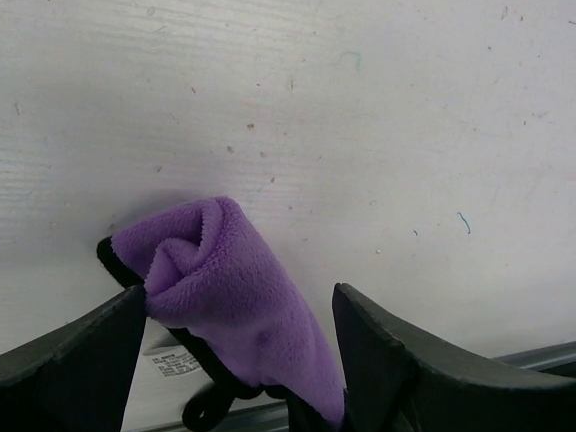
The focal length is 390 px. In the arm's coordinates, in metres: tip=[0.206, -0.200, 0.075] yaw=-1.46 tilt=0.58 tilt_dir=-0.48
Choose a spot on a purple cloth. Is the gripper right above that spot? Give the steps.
Purple cloth: at (217, 283)
Spot straight below the gripper: (233, 276)
Gap right in the picture: about -0.007 m
Gap up in the picture: about -0.002 m
Picture right, in the arm's axes = (cos(yaw), sin(yaw)) = (cos(-1.46), sin(-1.46)) = (0.111, -0.994)
Picture up, in the arm's axes = (-sin(yaw), cos(yaw)) = (0.994, 0.111)
Move = gap right * picture right + gap up * picture up = -0.007 * (0.111, -0.994) + (-0.002) * (0.994, 0.111) = (-0.003, 0.007) m
Target = tip + move = (0.206, -0.200) + (-0.003, 0.007) = (0.203, -0.193) m
Length of the move = sqrt((-0.003)^2 + 0.007^2) = 0.008 m
Lined up (within 0.02 m)? 0.008 < 0.02, so yes
